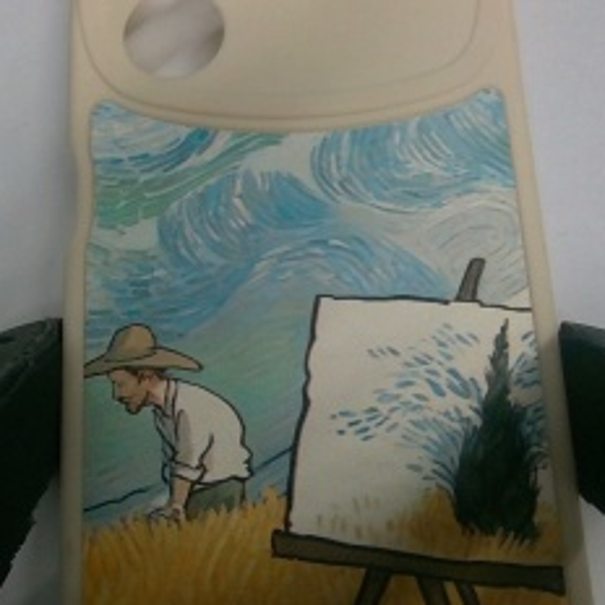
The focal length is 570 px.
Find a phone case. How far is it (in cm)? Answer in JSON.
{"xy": [316, 470], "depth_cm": 7.5}
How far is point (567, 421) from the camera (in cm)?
8.0
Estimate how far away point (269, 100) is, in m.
0.087
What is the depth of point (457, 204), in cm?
8.4
